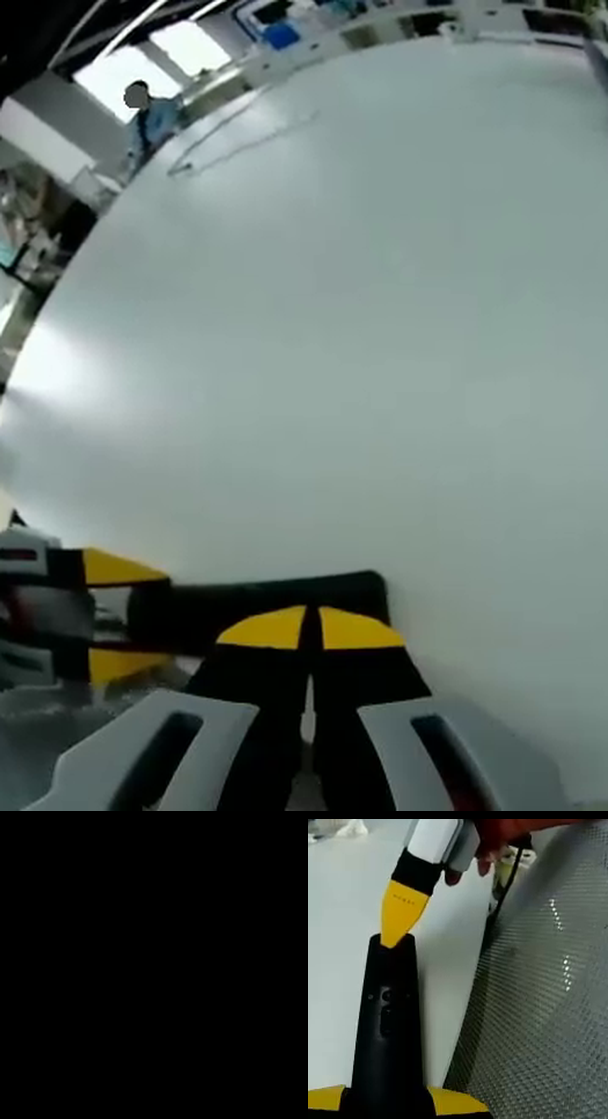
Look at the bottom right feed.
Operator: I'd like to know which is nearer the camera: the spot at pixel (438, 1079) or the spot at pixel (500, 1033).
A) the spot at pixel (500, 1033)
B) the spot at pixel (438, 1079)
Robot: B)
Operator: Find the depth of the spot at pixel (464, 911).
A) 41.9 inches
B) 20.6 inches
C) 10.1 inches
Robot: C)
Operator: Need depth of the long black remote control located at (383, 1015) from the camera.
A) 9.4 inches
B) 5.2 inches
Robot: B)
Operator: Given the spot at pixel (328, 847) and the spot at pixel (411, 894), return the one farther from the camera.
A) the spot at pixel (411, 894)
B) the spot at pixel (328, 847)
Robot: B)
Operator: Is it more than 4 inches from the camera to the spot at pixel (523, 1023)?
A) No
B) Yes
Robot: B)
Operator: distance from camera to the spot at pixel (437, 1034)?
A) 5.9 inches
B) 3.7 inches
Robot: A)
